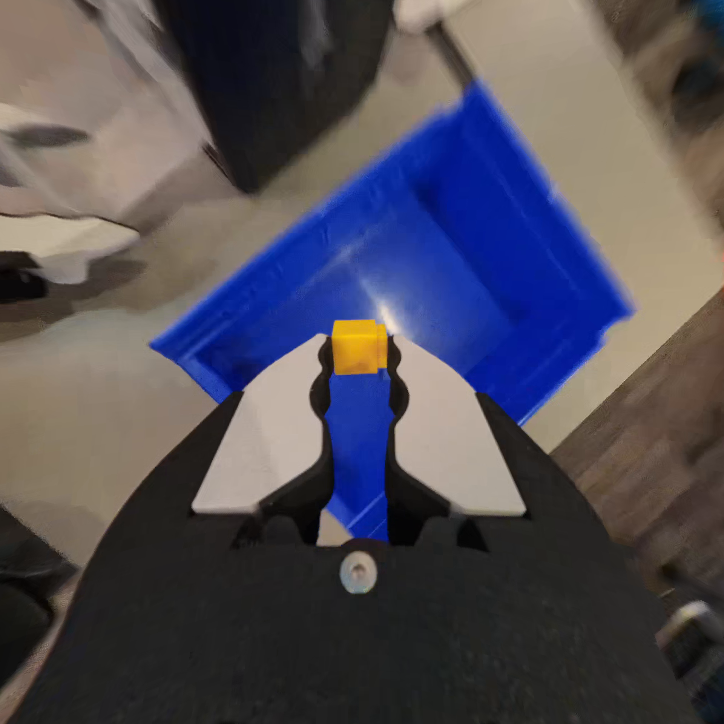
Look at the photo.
- depth reading for point 245,390: 0.093 meters
- true distance point 245,390 to point 124,289: 0.257 meters
- distance camera to point 124,289: 0.268 meters
- sensor-to-point 697,551 distance: 1.278 meters
- est. distance point 697,551 to point 653,523: 0.273 meters
- point 669,93 ↔ point 587,468 distance: 1.475 meters
- point 366,696 or point 653,523 nearer camera: point 366,696
- camera-to-point 587,468 distance: 1.171 meters
